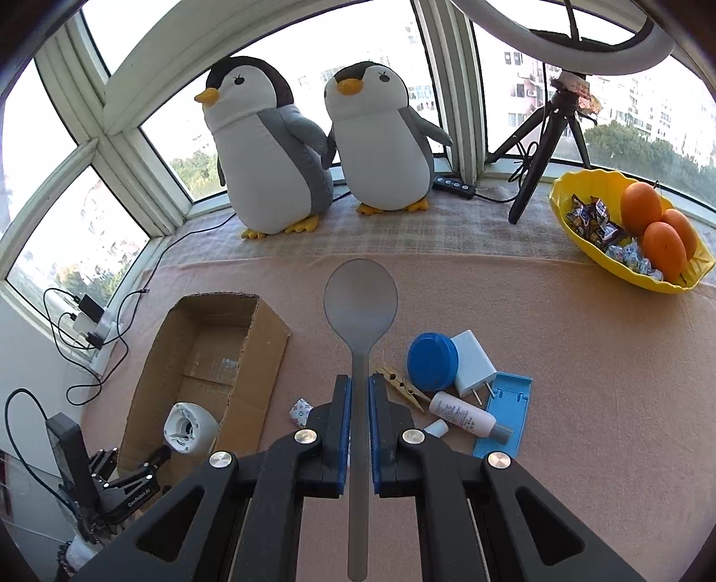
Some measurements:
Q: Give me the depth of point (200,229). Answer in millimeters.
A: about 550 mm
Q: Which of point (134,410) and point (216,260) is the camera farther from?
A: point (216,260)
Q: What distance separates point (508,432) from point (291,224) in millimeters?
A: about 395 mm
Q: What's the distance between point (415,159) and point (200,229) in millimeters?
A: about 504 mm
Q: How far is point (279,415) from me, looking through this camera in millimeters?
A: about 254 mm
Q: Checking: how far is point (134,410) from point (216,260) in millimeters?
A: about 299 mm
